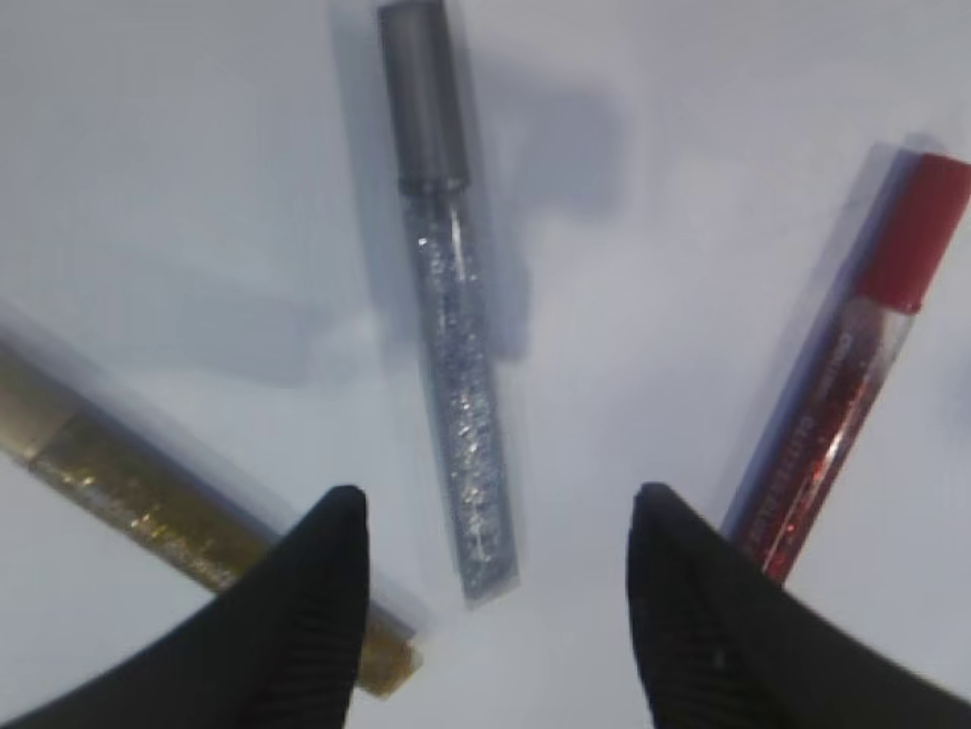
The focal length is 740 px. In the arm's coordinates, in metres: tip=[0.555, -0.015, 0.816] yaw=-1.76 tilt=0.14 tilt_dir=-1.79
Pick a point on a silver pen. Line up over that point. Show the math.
Silver pen: at (455, 350)
Going straight down, the gripper lands at: (470, 416)
Offset right in the image ≈ -0.003 m
Offset up in the image ≈ 0.015 m
Image right, in the arm's axes = (cos(yaw), sin(yaw)) = (cos(-1.76), sin(-1.76)) = (-0.188, -0.982)
Image up, in the arm's axes = (-sin(yaw), cos(yaw)) = (0.982, -0.188)
Move = offset right · image right + offset up · image up = -0.003 · (-0.188, -0.982) + 0.015 · (0.982, -0.188) = (0.015, 0.000) m
Target = tip + move = (0.555, -0.015) + (0.015, 0.000) = (0.570, -0.015) m
Distance to move = √(0.015² + 0.000²) = 0.015 m
Lined up already (within 0.02 m)? 0.015 < 0.02, so yes
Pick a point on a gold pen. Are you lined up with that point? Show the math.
Gold pen: at (137, 485)
Going straight down, the gripper lands at: (470, 416)
Offset right in the image ≈ -0.067 m
Offset up in the image ≈ -0.008 m
Image right, in the arm's axes = (cos(yaw), sin(yaw)) = (cos(-1.76), sin(-1.76)) = (-0.188, -0.982)
Image up, in the arm's axes = (-sin(yaw), cos(yaw)) = (0.982, -0.188)
Move = offset right · image right + offset up · image up = -0.067 · (-0.188, -0.982) + (-0.008) · (0.982, -0.188) = (0.005, 0.067) m
Target = tip + move = (0.555, -0.015) + (0.005, 0.067) = (0.560, 0.052) m
Distance to move = √(0.005² + 0.067²) = 0.067 m
Lined up (within 0.02 m)? 0.067 ≥ 0.02, so no
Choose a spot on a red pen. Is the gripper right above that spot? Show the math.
Red pen: at (850, 378)
Going straight down, the gripper lands at: (470, 416)
Offset right in the image ≈ 0.088 m
Offset up in the image ≈ 0.004 m
Image right, in the arm's axes = (cos(yaw), sin(yaw)) = (cos(-1.76), sin(-1.76)) = (-0.188, -0.982)
Image up, in the arm's axes = (-sin(yaw), cos(yaw)) = (0.982, -0.188)
Move = offset right · image right + offset up · image up = 0.088 · (-0.188, -0.982) + 0.004 · (0.982, -0.188) = (-0.013, -0.087) m
Target = tip + move = (0.555, -0.015) + (-0.013, -0.087) = (0.542, -0.102) m
Distance to move = √((-0.013)² + (-0.087)²) = 0.088 m
Lined up (within 0.02 m)? 0.088 ≥ 0.02, so no
